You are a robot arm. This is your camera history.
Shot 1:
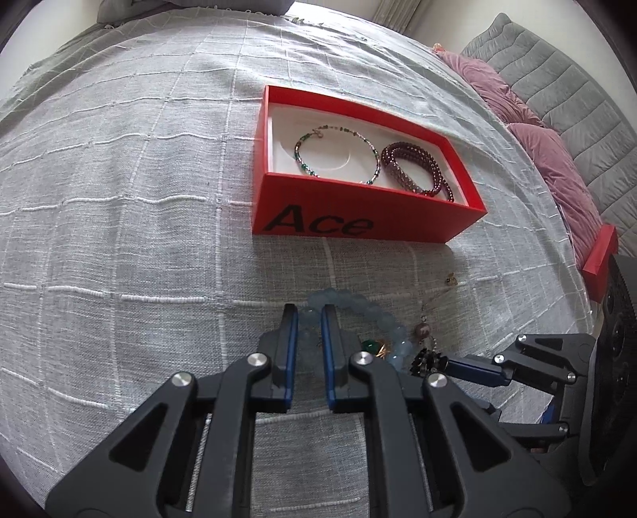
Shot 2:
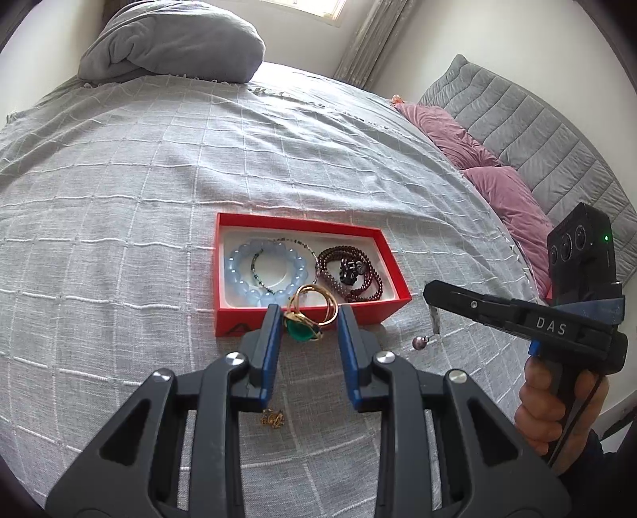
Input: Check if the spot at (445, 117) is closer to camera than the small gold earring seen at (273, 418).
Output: nope
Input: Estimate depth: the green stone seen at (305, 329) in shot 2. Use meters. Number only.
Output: 0.124
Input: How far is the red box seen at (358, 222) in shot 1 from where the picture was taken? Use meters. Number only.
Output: 0.155
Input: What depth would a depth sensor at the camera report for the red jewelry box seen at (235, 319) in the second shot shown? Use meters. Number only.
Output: 0.164
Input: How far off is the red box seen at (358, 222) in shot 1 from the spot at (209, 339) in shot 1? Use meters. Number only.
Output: 0.115
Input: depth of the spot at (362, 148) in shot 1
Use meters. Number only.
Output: 0.164
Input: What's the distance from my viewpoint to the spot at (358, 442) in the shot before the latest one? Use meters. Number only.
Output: 0.114
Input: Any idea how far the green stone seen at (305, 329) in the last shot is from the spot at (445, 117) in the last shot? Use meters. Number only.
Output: 1.563
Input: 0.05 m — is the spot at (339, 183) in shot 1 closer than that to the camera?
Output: nope
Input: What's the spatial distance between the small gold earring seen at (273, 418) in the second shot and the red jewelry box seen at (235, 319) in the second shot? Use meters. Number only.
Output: 0.090
